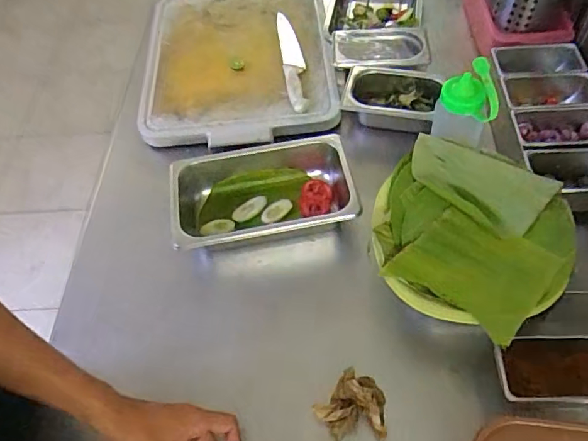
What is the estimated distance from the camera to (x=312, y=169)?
77.2 centimetres

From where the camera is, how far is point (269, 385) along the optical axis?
615mm

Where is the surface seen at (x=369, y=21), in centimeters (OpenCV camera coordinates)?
(15.0, -39.6, 97.5)

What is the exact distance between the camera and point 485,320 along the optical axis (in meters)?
0.527

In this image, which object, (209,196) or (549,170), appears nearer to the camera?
(549,170)

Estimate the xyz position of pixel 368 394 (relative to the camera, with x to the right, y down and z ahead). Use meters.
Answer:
(0.086, 0.201, 0.565)

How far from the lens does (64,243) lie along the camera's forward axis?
1782mm

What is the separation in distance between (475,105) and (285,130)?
12.68 inches

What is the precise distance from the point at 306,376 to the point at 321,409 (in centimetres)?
5.4

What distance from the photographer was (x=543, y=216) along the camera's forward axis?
0.578m

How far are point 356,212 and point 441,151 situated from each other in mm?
137

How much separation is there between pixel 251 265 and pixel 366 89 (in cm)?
37.5

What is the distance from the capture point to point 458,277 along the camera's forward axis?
560 millimetres

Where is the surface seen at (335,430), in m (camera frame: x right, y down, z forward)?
(0.047, 0.237, 0.555)

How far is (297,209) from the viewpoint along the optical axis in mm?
757

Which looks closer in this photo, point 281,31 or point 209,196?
point 209,196

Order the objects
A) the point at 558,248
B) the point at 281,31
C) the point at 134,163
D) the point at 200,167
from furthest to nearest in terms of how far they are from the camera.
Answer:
the point at 134,163
the point at 281,31
the point at 200,167
the point at 558,248

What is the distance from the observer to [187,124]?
84.1cm

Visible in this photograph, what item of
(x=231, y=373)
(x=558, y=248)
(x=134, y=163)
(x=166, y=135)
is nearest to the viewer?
(x=558, y=248)

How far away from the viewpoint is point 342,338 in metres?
0.632

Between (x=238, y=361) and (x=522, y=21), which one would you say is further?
(x=522, y=21)

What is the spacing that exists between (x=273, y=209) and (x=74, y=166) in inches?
69.75

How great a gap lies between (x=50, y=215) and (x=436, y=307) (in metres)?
1.604
